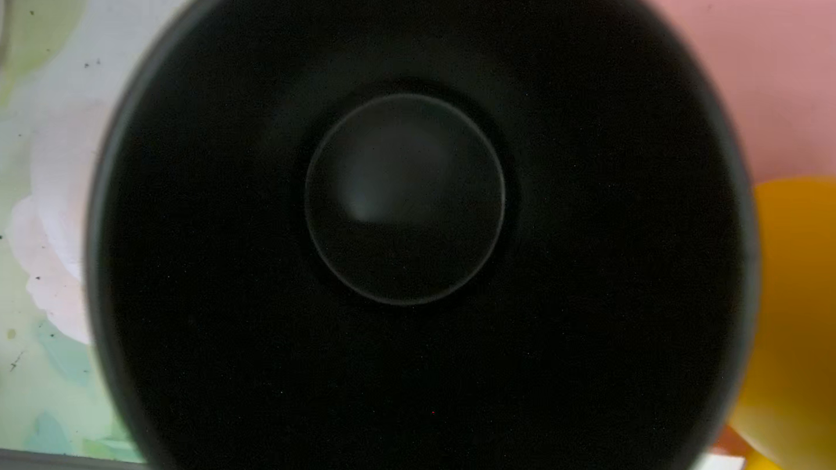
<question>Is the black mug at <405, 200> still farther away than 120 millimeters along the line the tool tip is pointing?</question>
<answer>No</answer>
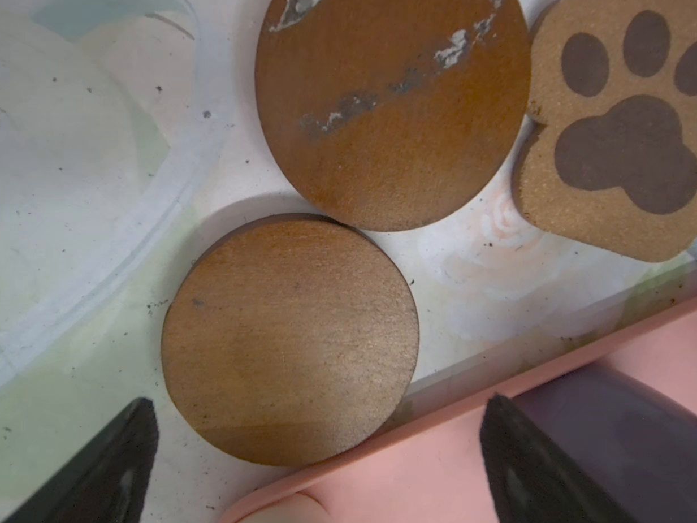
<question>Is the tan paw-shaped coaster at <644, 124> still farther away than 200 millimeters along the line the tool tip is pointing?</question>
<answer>No</answer>
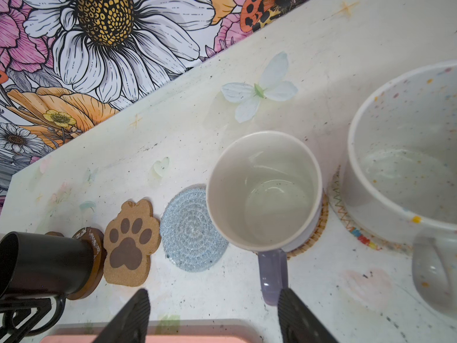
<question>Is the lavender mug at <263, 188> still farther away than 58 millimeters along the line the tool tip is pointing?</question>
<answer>Yes</answer>
